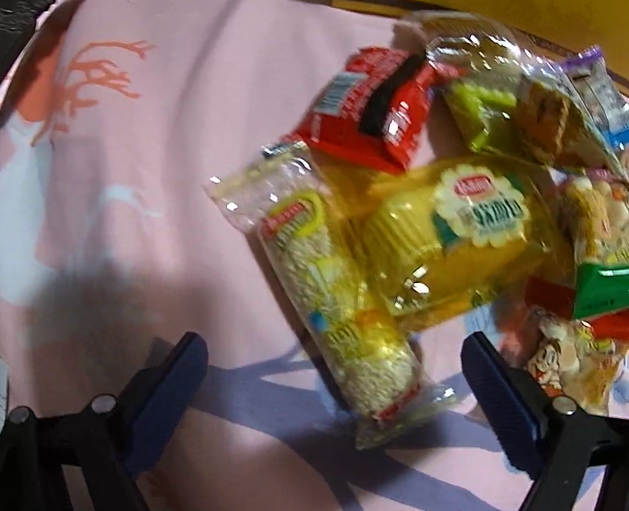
the red packet at (371, 111) depth value:
13.4 cm
measured depth of the yellow cake packet at (449, 243):
10.8 cm
the yellow cake packet at (449, 243) to the red packet at (371, 111) straight line:
6.6 cm
distance camera to the spot at (287, 21):
18.3 cm
